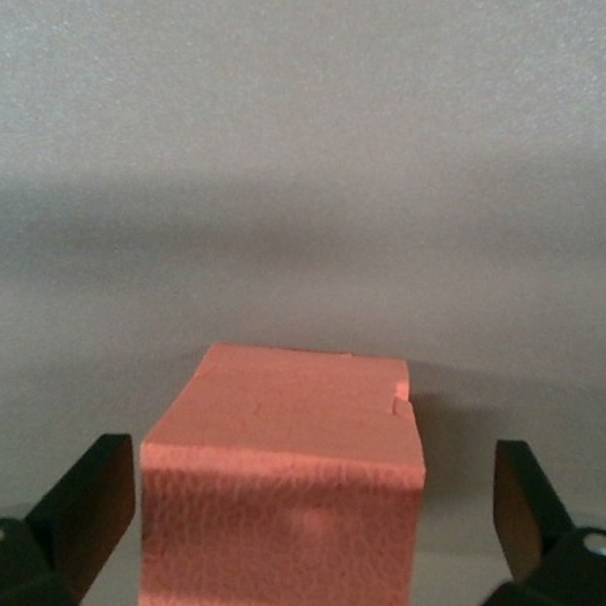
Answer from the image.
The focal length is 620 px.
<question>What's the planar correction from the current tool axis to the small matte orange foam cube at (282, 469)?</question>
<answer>0.3 centimeters to the left and 2.2 centimeters up.</answer>
